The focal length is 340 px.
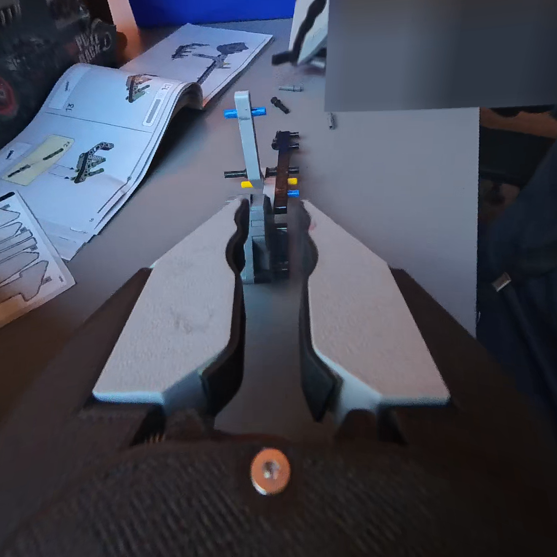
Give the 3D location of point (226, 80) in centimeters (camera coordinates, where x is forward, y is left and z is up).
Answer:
(33.5, 5.6, 21.3)

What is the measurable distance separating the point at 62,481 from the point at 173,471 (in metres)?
0.02

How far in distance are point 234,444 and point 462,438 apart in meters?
0.04

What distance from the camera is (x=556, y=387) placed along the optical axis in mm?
222

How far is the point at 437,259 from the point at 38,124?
340 millimetres

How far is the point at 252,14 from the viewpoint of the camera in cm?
43.5

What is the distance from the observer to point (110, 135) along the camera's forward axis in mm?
264

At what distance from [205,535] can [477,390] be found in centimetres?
5.3

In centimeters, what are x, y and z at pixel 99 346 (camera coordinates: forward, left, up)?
(7.5, 3.8, -1.4)

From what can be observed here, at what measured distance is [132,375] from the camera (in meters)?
0.07

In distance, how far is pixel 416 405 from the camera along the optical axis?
0.219 feet

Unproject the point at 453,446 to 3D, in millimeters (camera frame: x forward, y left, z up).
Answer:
(61, -29, -27)

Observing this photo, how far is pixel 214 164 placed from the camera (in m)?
0.27

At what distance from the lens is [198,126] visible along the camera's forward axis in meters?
0.30

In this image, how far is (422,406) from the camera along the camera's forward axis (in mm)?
67

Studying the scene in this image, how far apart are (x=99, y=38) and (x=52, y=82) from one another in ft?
0.24

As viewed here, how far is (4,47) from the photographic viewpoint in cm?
23.7
